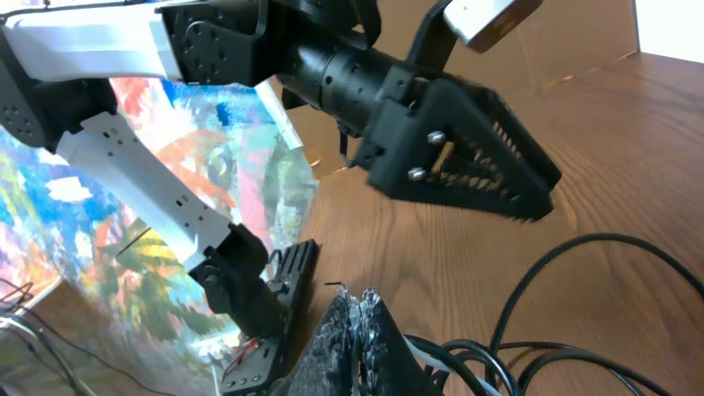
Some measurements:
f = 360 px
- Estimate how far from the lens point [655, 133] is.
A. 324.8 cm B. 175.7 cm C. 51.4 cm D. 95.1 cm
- C.
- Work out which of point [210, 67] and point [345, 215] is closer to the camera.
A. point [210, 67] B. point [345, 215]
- A.
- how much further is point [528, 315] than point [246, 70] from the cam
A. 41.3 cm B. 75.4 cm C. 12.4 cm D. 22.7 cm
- C.
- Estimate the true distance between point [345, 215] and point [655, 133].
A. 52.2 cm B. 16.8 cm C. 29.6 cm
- A.
